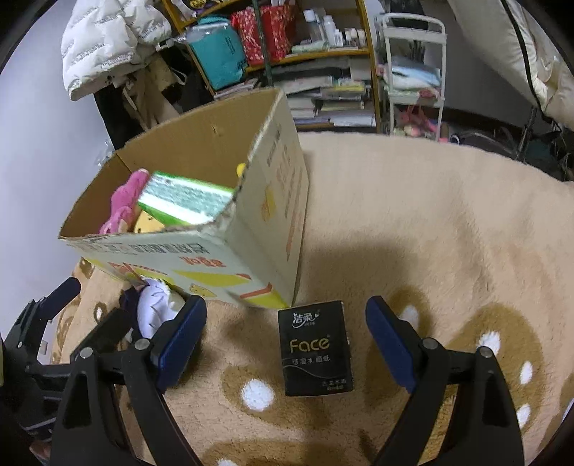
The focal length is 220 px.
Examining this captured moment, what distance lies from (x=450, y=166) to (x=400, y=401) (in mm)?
250

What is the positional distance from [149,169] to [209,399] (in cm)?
27.3

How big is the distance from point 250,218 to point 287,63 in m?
0.886

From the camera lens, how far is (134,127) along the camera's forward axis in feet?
2.418

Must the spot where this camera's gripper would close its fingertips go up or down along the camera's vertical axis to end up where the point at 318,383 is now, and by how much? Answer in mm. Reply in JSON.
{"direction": "down", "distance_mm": 56}

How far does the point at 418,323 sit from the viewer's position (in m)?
0.136

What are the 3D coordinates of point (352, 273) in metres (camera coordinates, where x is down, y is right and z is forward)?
(0.029, 0.054, 0.174)

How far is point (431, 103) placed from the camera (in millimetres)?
486

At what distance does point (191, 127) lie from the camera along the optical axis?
19.2 cm

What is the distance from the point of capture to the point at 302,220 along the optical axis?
203 mm

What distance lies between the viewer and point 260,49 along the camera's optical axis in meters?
0.591

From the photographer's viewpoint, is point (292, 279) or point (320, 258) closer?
point (292, 279)

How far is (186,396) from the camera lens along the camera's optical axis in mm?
148

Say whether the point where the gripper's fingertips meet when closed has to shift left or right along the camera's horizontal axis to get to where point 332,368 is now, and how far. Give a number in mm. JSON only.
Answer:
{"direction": "right", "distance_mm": 28}

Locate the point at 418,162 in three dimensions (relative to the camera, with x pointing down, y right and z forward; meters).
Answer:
(-0.090, 0.157, 0.217)

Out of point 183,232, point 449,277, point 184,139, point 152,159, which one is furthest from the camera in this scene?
point 152,159

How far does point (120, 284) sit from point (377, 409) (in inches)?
12.40

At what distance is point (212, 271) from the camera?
113 mm

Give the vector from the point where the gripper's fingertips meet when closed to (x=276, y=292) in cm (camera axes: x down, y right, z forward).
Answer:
(-0.2, -0.7, 0.9)

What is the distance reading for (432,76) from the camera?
46.3cm

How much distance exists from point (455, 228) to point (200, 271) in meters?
0.212

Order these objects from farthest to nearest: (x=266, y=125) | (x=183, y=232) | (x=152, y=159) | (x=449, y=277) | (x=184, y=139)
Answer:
(x=152, y=159) → (x=184, y=139) → (x=449, y=277) → (x=266, y=125) → (x=183, y=232)

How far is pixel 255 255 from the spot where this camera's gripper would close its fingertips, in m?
0.039

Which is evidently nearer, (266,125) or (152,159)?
(266,125)

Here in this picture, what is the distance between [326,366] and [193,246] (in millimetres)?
106

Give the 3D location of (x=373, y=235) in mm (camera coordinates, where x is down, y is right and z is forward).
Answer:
(-2, 77, 186)

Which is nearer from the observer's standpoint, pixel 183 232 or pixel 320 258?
pixel 183 232
